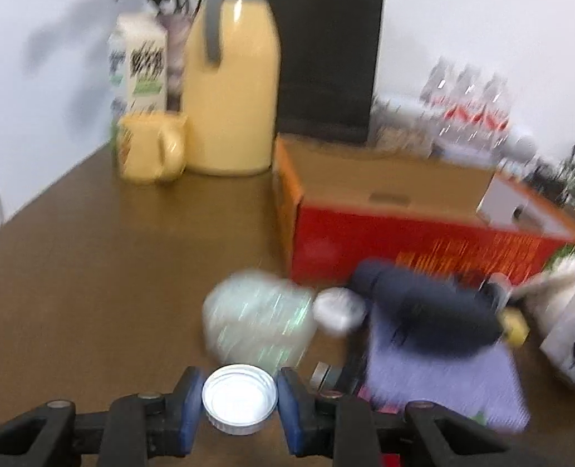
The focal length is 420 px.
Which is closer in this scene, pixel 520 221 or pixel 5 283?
pixel 5 283

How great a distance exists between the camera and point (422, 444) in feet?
0.259

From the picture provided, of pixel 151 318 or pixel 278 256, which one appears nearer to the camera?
pixel 151 318

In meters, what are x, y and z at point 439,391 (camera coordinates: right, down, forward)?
(0.084, 0.083, 0.203)

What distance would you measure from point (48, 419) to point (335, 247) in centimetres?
27.5

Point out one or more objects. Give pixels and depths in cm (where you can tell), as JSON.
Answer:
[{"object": "milk carton", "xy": [139, 65], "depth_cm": 58.1}, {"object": "small white lid", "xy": [240, 399], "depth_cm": 12.9}, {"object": "black paper bag", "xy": [328, 59], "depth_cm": 65.7}, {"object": "brown table", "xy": [67, 293], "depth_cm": 29.2}, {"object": "crumpled clear bag", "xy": [256, 321]}, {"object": "yellow mug", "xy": [150, 154], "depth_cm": 51.3}]

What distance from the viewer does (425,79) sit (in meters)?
0.777

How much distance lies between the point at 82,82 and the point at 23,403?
74.7 centimetres

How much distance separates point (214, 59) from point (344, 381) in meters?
0.436

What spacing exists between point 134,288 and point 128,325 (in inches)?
1.87

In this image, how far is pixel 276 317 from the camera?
217 mm

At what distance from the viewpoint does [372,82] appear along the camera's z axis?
0.669 m

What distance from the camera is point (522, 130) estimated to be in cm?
76.8

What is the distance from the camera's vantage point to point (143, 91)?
1.980 ft

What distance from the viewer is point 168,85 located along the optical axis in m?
0.639

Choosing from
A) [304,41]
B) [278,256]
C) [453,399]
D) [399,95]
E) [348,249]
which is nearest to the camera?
[453,399]

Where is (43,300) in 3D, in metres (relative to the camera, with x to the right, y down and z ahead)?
(-0.188, 0.049, 0.278)

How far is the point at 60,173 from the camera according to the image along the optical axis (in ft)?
2.714
